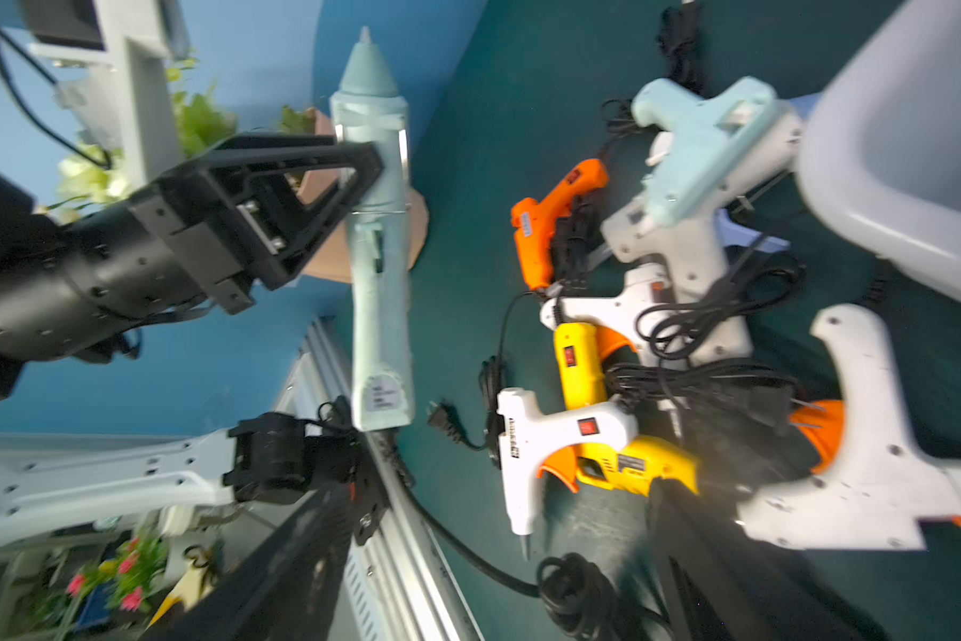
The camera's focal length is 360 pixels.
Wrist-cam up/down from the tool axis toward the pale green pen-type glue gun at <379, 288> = Up.
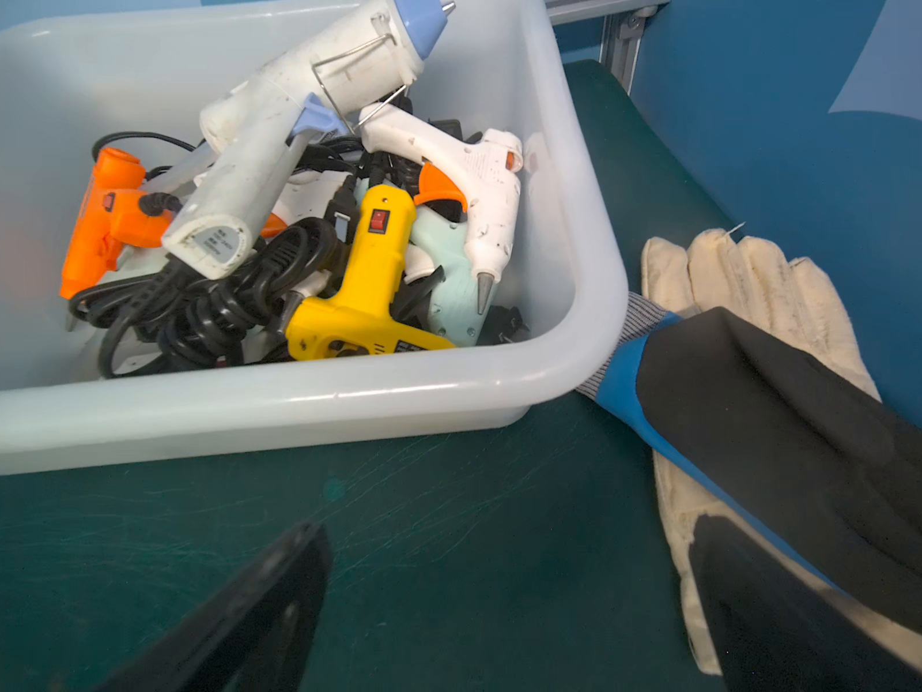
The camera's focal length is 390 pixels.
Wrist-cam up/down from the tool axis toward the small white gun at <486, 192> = Up.
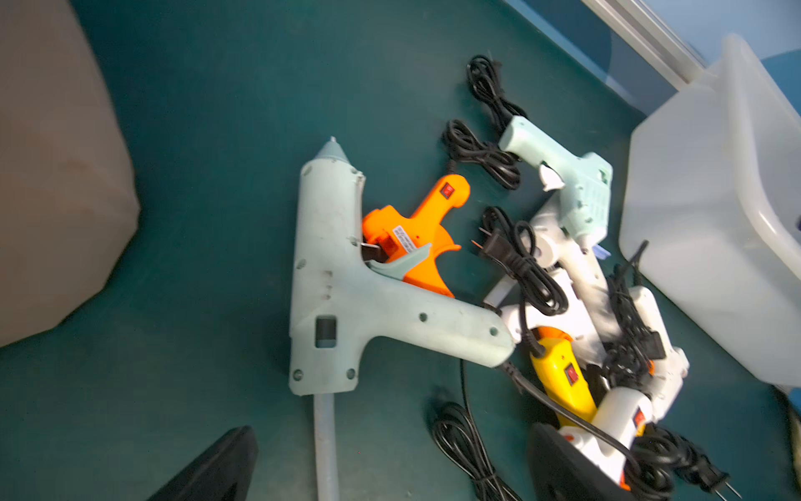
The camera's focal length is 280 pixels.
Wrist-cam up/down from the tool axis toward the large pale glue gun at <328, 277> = Up.
